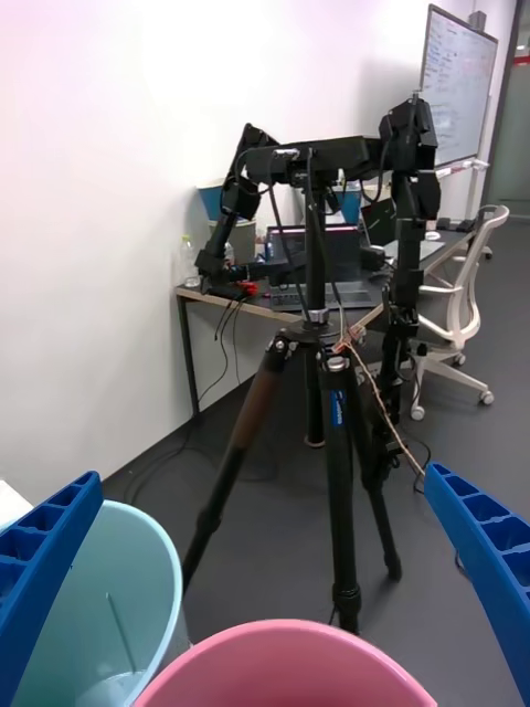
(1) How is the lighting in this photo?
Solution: The room is brightly lit, with the white wall looking a little washed out and pinkish.
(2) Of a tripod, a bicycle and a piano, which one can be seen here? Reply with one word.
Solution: Tripod
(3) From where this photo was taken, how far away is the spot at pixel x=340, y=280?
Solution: 1.71 m
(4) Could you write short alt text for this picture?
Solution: A black tripod holding two jointed arms stands in an office near a desk with laptops, seen from between two blue gripper fingers.
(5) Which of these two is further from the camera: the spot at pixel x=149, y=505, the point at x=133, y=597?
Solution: The spot at pixel x=149, y=505
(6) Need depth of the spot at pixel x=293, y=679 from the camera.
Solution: 0.24 m
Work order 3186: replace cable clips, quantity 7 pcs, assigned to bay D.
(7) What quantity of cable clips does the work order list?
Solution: 7 pcs
